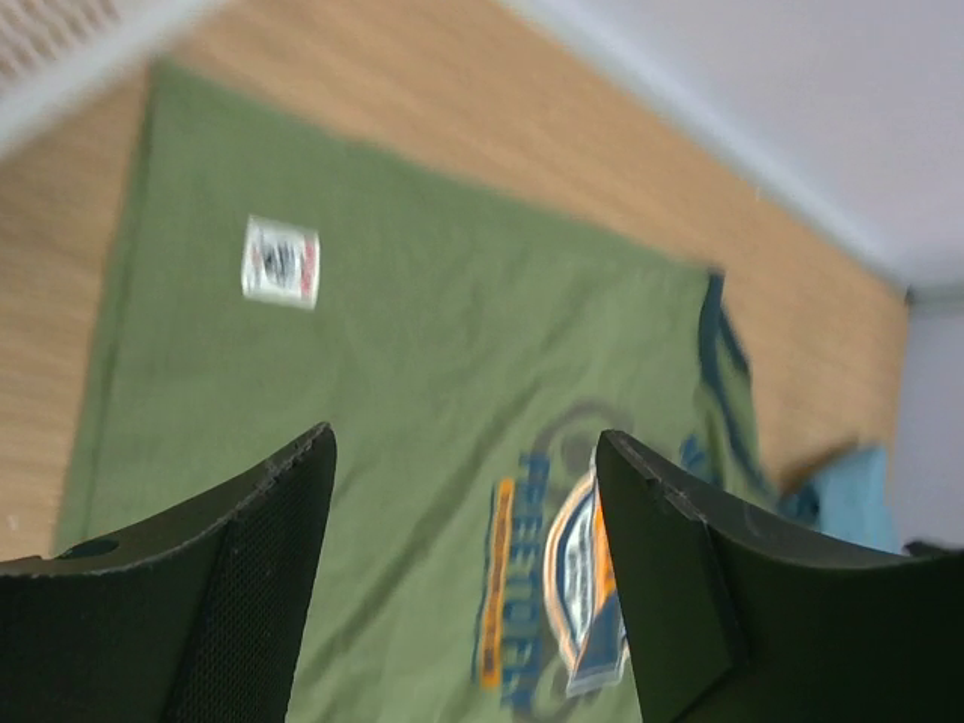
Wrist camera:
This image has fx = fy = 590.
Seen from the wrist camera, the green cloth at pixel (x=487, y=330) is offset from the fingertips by 8 mm right.
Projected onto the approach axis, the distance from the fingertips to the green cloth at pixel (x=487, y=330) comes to 194 mm.
